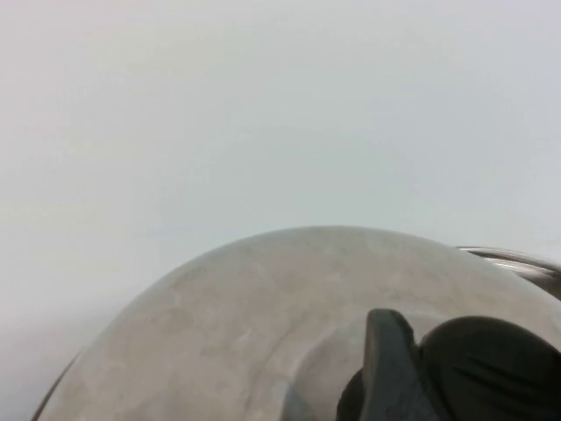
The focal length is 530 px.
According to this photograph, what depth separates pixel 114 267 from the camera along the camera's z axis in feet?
1.225

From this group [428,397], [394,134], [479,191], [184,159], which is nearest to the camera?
[428,397]

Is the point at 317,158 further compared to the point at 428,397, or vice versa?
the point at 317,158

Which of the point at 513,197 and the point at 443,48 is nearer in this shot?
the point at 443,48

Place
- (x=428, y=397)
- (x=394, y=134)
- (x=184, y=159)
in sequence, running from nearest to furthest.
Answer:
(x=428, y=397) < (x=184, y=159) < (x=394, y=134)

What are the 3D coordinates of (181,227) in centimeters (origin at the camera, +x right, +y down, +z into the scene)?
(-6.8, 0.7, 37.8)

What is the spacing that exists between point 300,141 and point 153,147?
10.2 centimetres

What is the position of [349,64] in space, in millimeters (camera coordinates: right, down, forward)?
(50, -106, 366)

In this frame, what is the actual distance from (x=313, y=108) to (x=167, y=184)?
0.374 ft

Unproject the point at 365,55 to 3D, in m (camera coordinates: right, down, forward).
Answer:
(0.061, -0.112, 0.368)

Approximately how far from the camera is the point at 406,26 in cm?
36.8

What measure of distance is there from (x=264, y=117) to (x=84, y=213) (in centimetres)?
13.6

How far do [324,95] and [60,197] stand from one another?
19.0 cm

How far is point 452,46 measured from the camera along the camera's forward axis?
1.259 feet

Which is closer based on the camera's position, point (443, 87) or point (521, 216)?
point (443, 87)

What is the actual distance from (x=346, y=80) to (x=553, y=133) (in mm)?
202

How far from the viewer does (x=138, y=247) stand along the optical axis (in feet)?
1.224

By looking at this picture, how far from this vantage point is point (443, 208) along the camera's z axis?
45.0cm

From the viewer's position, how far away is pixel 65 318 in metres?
0.379

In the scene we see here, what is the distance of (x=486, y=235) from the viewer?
48.2cm

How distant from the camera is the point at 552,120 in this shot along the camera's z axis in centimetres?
44.2

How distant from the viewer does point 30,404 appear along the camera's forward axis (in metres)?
0.400
